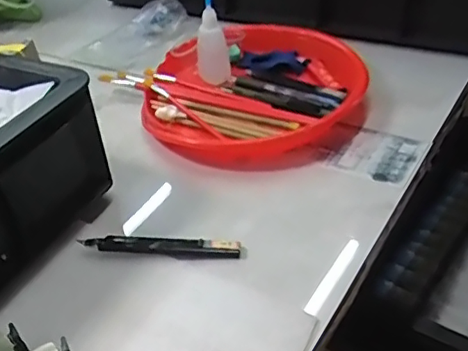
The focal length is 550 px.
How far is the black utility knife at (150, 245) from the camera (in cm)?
47.5
